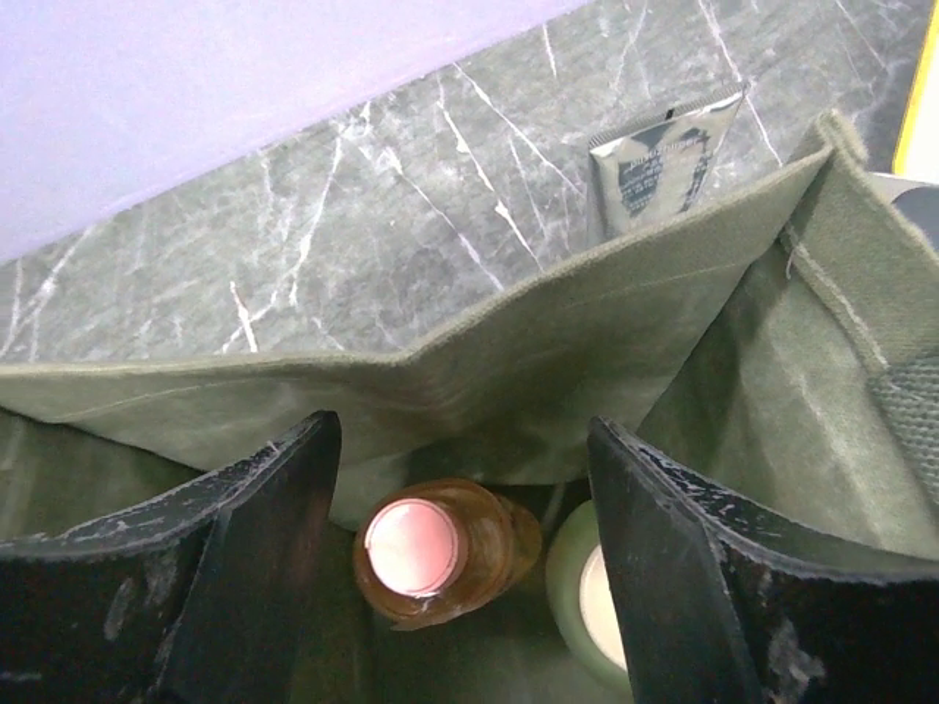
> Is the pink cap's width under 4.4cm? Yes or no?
Yes
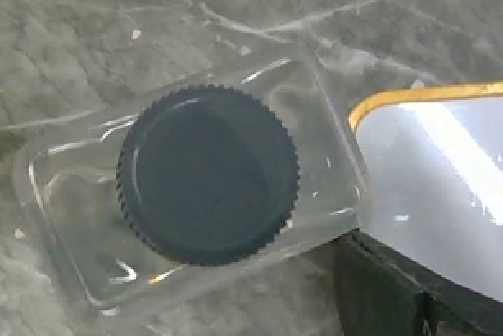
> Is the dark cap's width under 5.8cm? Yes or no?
Yes
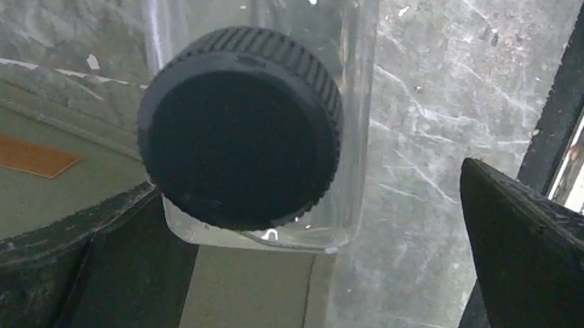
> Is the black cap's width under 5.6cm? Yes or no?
Yes
